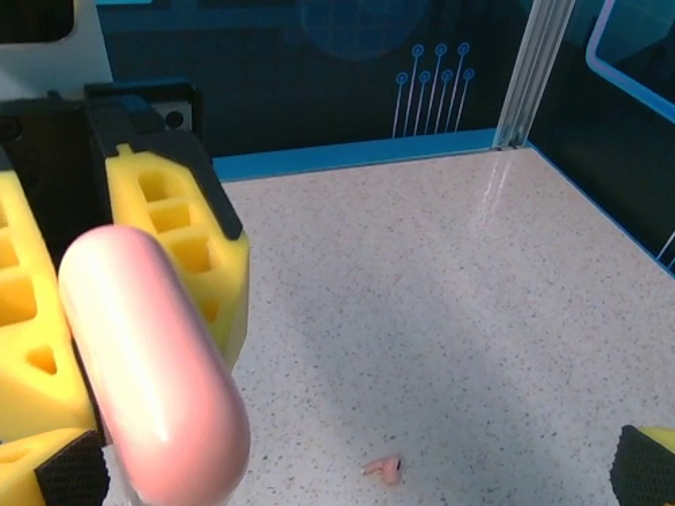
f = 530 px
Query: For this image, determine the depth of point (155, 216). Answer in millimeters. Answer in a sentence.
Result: The depth of point (155, 216) is 131 millimeters.
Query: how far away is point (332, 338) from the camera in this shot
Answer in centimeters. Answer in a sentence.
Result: The depth of point (332, 338) is 51.1 centimeters.
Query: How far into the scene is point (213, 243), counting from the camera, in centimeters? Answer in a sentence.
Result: The range from the camera to point (213, 243) is 13.0 centimeters.
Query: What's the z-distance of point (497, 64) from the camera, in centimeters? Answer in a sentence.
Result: The depth of point (497, 64) is 80.0 centimeters.
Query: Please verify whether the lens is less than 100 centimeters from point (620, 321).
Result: yes
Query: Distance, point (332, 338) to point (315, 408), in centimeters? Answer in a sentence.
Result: Between point (332, 338) and point (315, 408), the distance is 7.9 centimeters.
